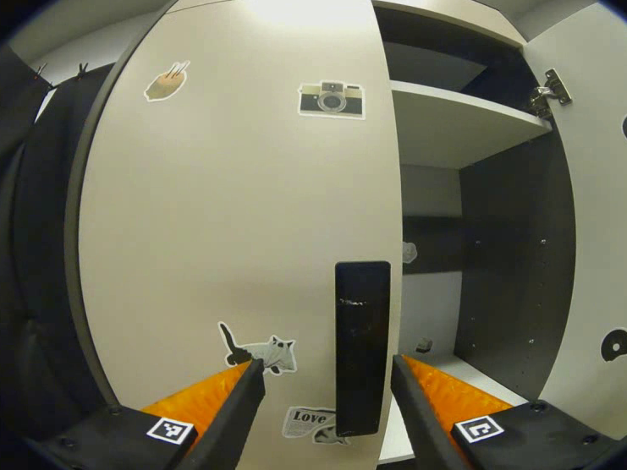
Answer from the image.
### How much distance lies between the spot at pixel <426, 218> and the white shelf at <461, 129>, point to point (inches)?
8.6in

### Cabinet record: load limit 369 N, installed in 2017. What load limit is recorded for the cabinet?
The recorded load limit is 369 N.

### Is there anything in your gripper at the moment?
My gripper's fingers are open on either side of a long black handle, and I can't see them clearly holding anything.

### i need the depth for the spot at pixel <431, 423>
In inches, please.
2.7in

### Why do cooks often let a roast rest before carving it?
Resting lets the juices settle back into the meat, so fewer run out when it is cut.

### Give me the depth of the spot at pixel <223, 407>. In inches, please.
3.5in

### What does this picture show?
It shows a pale cabinet with stickers on its door and an open compartment beside it, seen from between my gripper's fingers.

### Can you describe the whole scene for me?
I'm facing a pale cabinet whose closed door has a long black handle and stickers, including a camera and a cat. To the right, another door stands open, showing white shelves and a dark side panel inside. Dark fabric hangs at the left, and my black and orange gripper fingers reach in from the bottom.

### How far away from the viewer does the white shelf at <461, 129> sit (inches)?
11.6in

